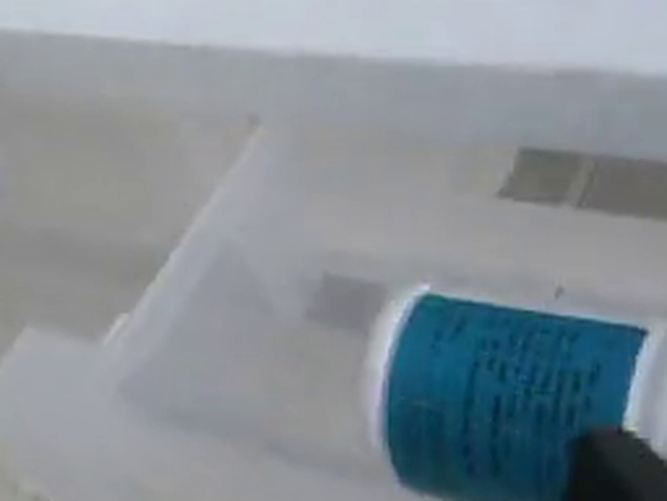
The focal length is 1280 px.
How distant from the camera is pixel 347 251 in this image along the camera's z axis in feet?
0.93

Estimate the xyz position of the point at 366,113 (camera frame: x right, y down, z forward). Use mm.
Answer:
(6, -23, 217)

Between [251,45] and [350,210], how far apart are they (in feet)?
0.22

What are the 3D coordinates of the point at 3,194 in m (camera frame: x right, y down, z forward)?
(-0.088, -0.015, 0.337)

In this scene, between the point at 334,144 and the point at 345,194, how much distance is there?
0.051 ft

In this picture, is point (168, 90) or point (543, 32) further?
point (168, 90)

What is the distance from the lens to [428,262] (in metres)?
0.28

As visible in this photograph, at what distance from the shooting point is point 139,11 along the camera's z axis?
9.17 inches

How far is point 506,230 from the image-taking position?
265mm

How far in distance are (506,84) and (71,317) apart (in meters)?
0.22

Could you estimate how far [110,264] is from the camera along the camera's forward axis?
34.3cm

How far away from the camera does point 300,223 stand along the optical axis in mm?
281

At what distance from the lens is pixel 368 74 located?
0.683ft

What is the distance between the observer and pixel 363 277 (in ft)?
0.94

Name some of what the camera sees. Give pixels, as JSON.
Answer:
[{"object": "bottle", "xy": [509, 403]}]

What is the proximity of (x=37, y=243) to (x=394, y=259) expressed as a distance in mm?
119
